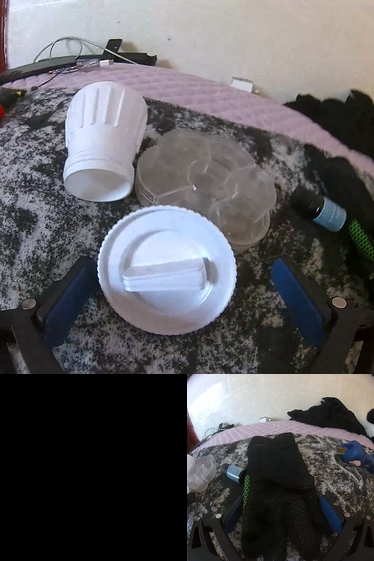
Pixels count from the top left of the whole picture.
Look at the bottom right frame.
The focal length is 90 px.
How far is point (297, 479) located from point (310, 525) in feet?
0.181

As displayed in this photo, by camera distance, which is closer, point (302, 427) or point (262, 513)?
point (262, 513)

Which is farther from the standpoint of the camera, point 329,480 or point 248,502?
point 329,480

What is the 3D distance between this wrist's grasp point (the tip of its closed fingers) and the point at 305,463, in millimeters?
67

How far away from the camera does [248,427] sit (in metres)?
0.305

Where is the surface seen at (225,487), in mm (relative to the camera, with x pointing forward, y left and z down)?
(131, 96, 33)

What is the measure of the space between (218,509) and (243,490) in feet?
0.185

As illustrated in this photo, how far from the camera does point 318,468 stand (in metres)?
0.140

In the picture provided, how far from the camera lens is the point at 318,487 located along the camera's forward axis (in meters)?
0.118

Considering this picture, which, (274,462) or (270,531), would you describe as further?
(274,462)

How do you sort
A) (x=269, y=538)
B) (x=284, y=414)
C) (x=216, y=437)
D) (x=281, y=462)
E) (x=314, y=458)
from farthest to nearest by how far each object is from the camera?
1. (x=284, y=414)
2. (x=216, y=437)
3. (x=314, y=458)
4. (x=281, y=462)
5. (x=269, y=538)

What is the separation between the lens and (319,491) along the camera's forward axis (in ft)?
0.372

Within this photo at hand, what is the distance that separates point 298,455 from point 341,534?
0.388ft

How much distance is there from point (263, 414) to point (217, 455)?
1.020 ft

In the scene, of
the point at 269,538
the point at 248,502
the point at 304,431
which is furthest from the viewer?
the point at 304,431

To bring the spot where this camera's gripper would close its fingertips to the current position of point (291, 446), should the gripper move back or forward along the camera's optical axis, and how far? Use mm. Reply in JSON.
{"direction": "forward", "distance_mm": 23}

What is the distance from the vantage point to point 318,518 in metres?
0.081

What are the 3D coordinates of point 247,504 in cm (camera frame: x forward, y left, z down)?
(8.6, 3.7, 4.1)

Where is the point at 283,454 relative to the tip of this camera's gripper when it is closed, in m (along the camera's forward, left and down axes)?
(0.004, 0.000, -0.061)

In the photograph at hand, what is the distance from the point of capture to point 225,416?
1.270 ft

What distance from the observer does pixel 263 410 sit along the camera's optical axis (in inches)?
14.45

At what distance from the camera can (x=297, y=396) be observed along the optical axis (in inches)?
11.89

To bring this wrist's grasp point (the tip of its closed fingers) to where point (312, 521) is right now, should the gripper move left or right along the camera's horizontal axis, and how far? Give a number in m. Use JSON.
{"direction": "right", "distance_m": 0.032}

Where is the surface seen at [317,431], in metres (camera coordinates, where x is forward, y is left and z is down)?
(0.237, -0.112, -0.111)

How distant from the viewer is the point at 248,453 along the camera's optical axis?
0.480ft

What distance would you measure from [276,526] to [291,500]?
33 millimetres

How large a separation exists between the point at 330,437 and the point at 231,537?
0.993ft
